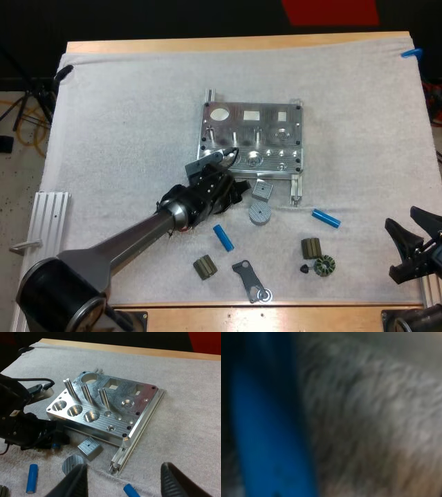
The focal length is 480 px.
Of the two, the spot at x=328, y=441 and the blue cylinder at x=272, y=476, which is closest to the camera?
The blue cylinder at x=272, y=476
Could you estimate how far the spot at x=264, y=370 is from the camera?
0.110 meters
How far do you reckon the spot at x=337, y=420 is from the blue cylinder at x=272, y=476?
0.028 meters
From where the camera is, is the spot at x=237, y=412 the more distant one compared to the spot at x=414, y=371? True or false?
False
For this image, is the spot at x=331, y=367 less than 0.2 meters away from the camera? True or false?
True
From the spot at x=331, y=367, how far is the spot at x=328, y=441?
0.020 meters
